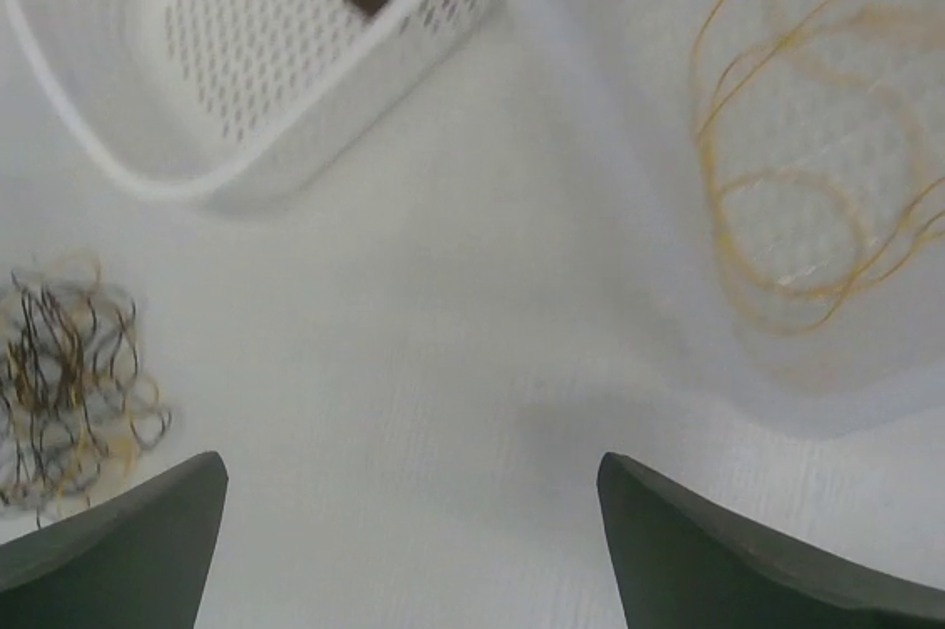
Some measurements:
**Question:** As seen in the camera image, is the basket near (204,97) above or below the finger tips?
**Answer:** Above.

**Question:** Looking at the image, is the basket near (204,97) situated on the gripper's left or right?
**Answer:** Left.

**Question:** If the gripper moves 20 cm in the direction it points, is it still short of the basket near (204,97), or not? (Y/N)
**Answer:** Y.

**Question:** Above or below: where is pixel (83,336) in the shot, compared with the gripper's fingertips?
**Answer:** Above.

